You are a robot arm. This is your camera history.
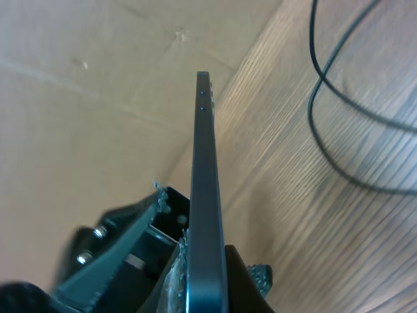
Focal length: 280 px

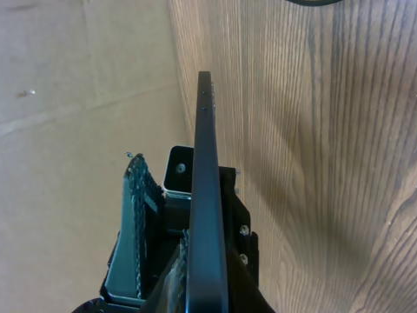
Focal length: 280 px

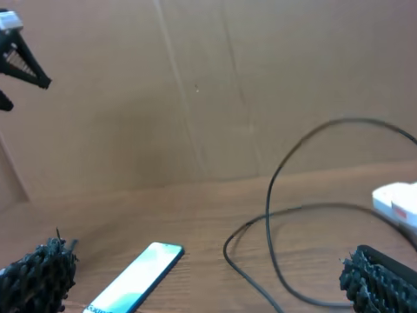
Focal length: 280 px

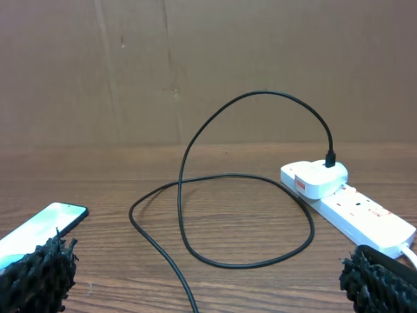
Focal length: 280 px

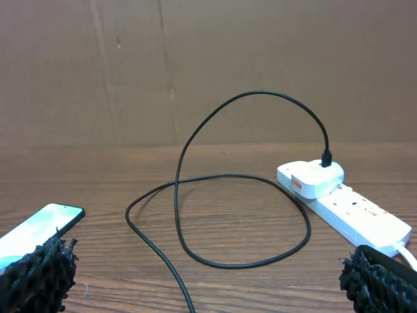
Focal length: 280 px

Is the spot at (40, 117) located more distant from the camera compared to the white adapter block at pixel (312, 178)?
yes
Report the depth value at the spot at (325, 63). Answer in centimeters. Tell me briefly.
Around 54.0 cm.
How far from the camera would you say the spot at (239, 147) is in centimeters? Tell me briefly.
Roughly 61.1 cm.
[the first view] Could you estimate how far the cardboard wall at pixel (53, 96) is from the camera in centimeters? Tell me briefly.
About 39.8 cm from the camera.
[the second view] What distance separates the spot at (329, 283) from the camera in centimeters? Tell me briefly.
40.1 cm, roughly.
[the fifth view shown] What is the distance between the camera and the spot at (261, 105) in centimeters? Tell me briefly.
About 59.3 cm from the camera.
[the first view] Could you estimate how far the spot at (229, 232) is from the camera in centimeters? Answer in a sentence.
The spot at (229, 232) sits about 42.6 cm away.
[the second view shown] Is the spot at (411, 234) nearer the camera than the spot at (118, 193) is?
yes
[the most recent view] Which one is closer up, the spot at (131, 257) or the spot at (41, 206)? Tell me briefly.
the spot at (131, 257)
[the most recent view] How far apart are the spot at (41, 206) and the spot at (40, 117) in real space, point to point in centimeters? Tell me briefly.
Around 30.4 cm, point to point.
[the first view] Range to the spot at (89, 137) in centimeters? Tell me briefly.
45.7 cm from the camera.
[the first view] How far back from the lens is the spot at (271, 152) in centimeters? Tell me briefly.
39.6 cm from the camera.
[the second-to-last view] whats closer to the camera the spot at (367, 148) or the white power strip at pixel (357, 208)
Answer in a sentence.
That would be the white power strip at pixel (357, 208).
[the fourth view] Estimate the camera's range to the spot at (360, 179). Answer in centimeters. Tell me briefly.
45.7 cm from the camera.
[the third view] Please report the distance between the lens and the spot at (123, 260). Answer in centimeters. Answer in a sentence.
I'd estimate 49.8 cm.
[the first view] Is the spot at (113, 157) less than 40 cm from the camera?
no
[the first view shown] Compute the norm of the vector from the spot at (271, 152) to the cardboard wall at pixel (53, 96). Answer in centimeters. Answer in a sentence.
The distance is about 31.6 cm.
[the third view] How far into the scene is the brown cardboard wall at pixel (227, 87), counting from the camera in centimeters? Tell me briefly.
Estimated at 61.6 cm.
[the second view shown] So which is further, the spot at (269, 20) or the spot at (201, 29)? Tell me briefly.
The spot at (201, 29), by depth.
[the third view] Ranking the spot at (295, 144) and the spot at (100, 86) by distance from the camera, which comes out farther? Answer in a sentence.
The farther one is the spot at (100, 86).
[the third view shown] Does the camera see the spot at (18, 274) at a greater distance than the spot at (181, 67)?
no
